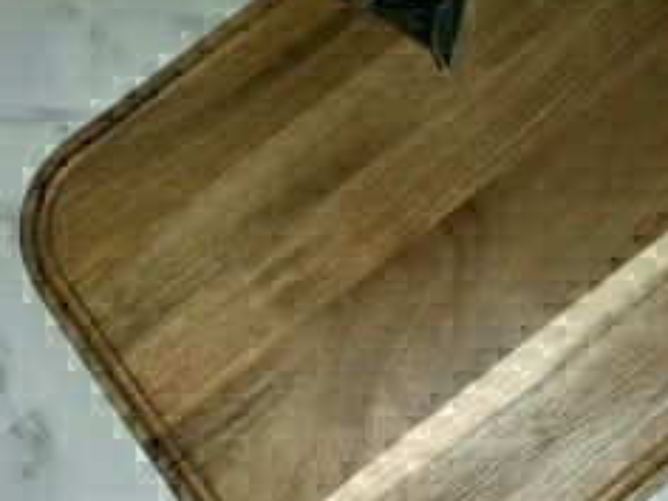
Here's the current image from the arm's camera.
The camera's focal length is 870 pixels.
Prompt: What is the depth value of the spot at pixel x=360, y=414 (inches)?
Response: approximately 16.8in

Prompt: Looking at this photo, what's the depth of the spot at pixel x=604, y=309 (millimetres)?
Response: approximately 419mm

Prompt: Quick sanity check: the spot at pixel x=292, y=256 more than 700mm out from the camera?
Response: no

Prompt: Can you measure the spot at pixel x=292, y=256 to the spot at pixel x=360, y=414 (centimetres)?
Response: approximately 8.6cm

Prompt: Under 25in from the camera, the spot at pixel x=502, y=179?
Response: yes

